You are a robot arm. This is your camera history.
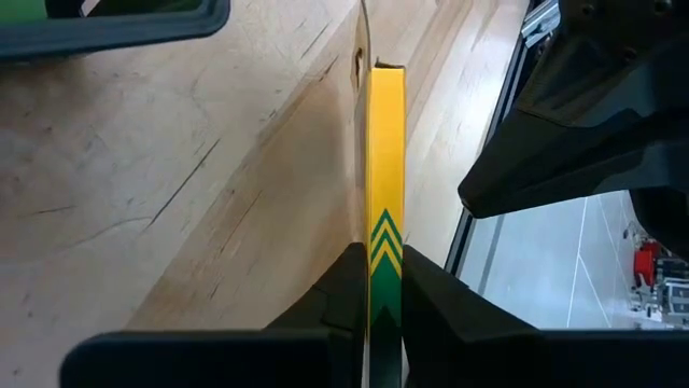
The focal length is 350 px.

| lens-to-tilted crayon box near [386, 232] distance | 9 centimeters. |
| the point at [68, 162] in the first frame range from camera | 9 centimeters. |
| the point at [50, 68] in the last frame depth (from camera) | 9 centimeters. |
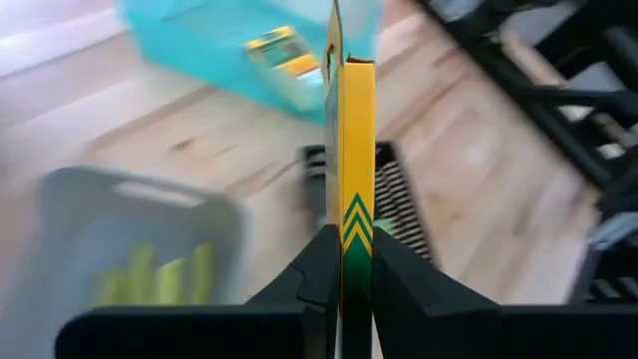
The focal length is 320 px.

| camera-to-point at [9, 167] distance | 26 centimeters. |
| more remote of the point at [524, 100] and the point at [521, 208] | The point at [524, 100]. |
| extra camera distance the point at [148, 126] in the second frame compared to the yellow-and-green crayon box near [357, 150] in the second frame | 23 centimeters. |
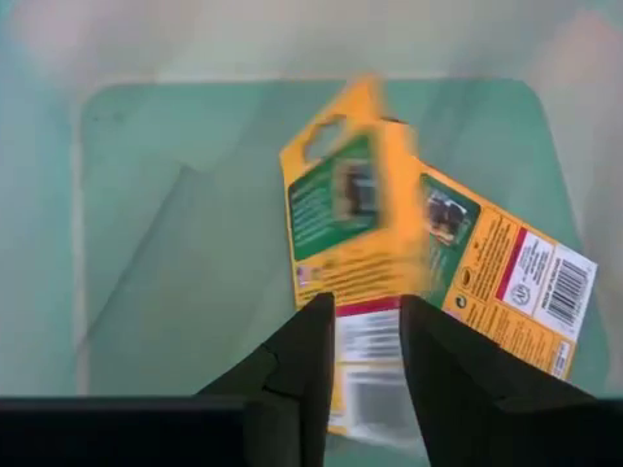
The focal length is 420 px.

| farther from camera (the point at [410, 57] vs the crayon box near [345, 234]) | The point at [410, 57]. |
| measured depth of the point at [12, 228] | 17 centimeters. |
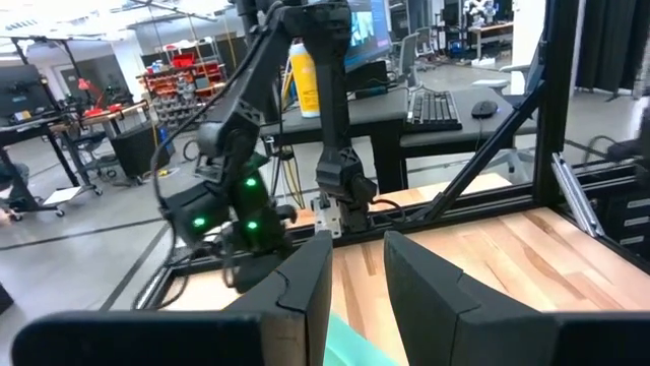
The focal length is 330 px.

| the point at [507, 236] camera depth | 56 centimeters. |
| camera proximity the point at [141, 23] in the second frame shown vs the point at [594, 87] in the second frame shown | The point at [141, 23] in the second frame shown. |
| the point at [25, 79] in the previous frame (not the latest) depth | 18 centimeters. |
